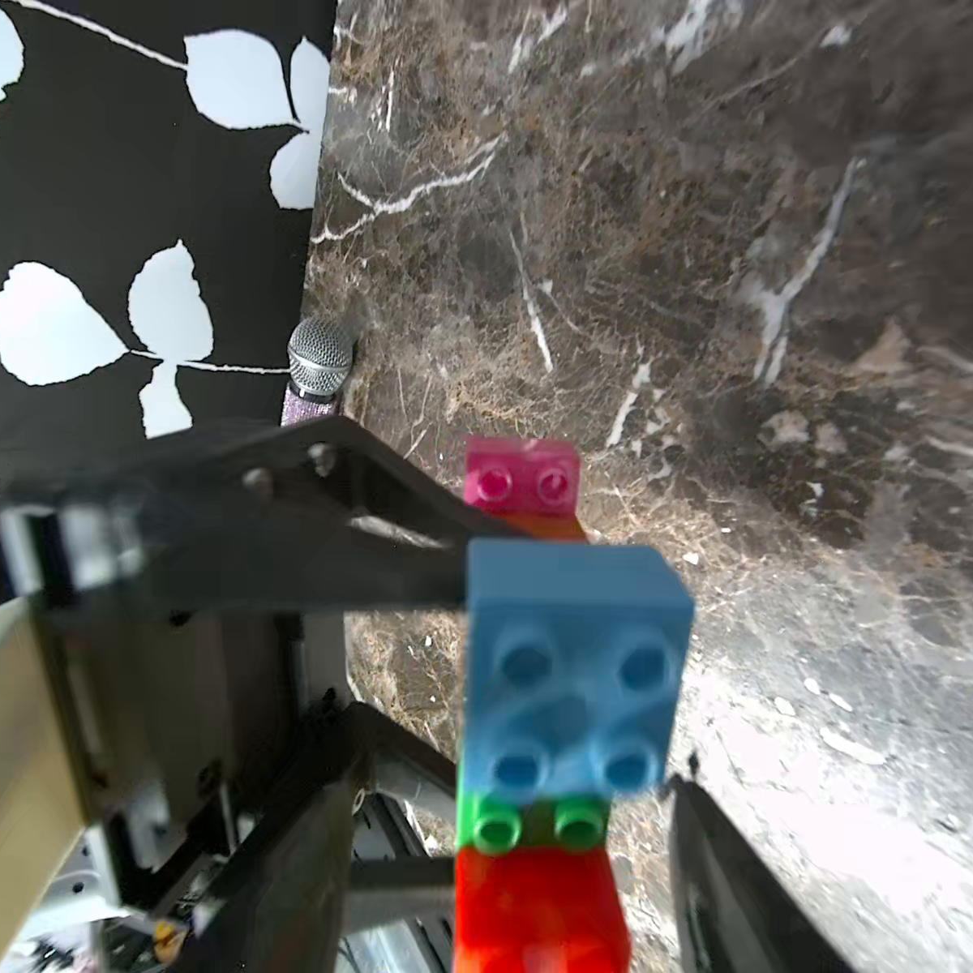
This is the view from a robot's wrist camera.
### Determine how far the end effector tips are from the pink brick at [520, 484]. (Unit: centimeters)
Roughly 6.9 centimeters.

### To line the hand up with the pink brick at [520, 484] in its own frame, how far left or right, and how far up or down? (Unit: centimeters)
Right: 0.4 centimeters, then up: 3.0 centimeters.

